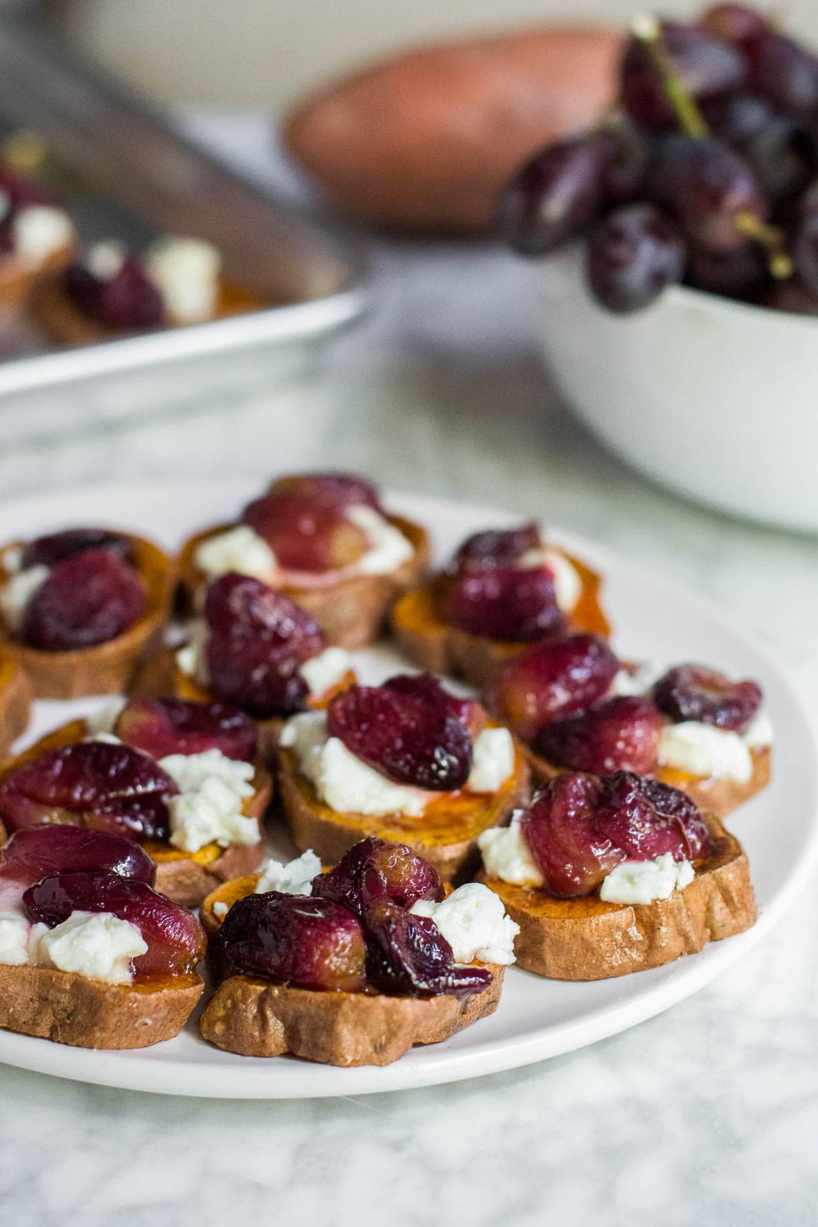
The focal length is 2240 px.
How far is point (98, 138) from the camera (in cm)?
59.7
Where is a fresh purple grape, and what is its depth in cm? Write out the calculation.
Pixel: (689, 67)
Edges: (622, 96), (737, 50)
Size in the image = √((737 − 622)² + (96 − 50)²) = 124 px
Real size ≈ 2.5 cm
Distance from the camera = focal length × real size / size in the image = 2240 × 2.5 / 124 = 45.2 cm
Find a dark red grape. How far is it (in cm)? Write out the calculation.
Pixel: (128, 906)
Edges: (36, 883), (204, 947)
Size in the image = √((204 − 36)² + (947 − 883)²) = 180 px
Real size ≈ 2.6 cm
Distance from the camera = focal length × real size / size in the image = 2240 × 2.6 / 180 = 32.4 cm
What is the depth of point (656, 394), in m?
0.439
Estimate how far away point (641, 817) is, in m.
0.337
